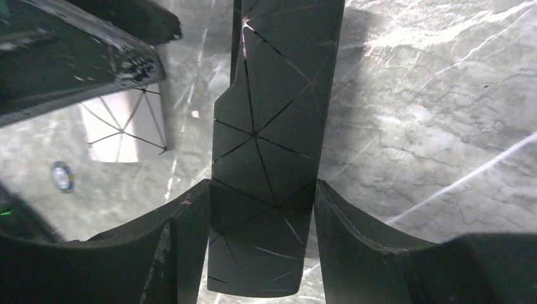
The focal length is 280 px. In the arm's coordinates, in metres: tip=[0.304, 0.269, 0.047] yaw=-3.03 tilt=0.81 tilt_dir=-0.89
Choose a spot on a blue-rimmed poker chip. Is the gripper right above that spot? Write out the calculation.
Blue-rimmed poker chip: pixel (60, 171)
Going straight down, the gripper lands at: (262, 185)
Gap right in the image ≈ -0.296 m
Gap up in the image ≈ -0.041 m, ignoring height (the point only appears above the landing spot because of the viewpoint)
Image right, in the arm's axes = (cos(yaw), sin(yaw)) = (cos(-3.03), sin(-3.03)) = (-0.994, -0.111)
Image up, in the arm's axes = (-sin(yaw), cos(yaw)) = (0.111, -0.994)
Move = gap right × image right + gap up × image up = -0.296 × (-0.994, -0.111) + (-0.041) × (0.111, -0.994) = (0.290, 0.074) m
New position = tip + move = (0.304, 0.269) + (0.290, 0.074) = (0.594, 0.343) m
Length of the move = √(0.290² + 0.074²) = 0.299 m
Lined up (within 0.02 m)? 0.299 ≥ 0.02, so no
